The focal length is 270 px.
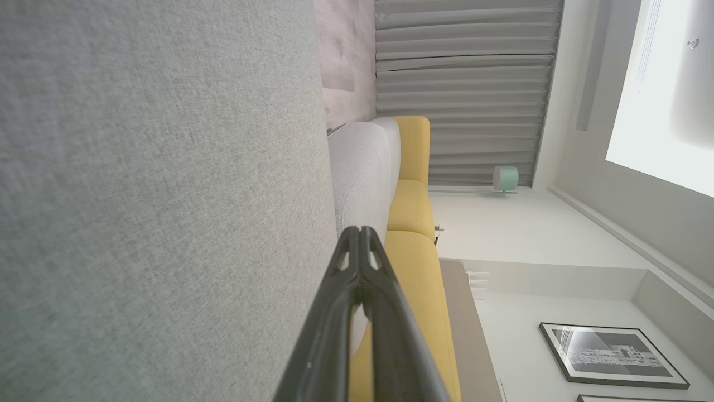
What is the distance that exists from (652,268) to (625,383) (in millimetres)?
949

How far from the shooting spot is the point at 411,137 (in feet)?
9.060

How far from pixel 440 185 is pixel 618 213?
1.877 metres

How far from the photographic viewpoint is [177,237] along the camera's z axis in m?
0.122

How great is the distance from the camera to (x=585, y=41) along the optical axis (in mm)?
2771

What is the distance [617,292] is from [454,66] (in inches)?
107.56

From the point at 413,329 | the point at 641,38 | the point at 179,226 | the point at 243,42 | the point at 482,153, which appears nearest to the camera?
the point at 413,329

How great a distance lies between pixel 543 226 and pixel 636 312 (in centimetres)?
91.0

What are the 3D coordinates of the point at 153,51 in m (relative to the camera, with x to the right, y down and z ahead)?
(-0.083, -0.066, 0.108)

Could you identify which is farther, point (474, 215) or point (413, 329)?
point (474, 215)

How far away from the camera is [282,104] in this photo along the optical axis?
219 mm

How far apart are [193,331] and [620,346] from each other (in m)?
2.232

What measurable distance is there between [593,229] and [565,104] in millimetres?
1570

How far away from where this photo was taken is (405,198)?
231.6 centimetres

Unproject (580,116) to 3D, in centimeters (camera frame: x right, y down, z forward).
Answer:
(249.0, -106.7, 292.7)

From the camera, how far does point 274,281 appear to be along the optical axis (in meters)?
0.205

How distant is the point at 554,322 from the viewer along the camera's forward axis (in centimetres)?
173.0

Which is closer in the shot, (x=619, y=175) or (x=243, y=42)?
(x=243, y=42)

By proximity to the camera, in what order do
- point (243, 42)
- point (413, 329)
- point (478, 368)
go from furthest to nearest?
point (478, 368), point (243, 42), point (413, 329)

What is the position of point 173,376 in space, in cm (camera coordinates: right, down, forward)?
(-8.5, 7.6, 12.2)

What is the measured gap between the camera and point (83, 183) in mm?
86

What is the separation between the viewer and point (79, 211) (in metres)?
0.086

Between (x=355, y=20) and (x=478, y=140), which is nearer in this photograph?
(x=355, y=20)
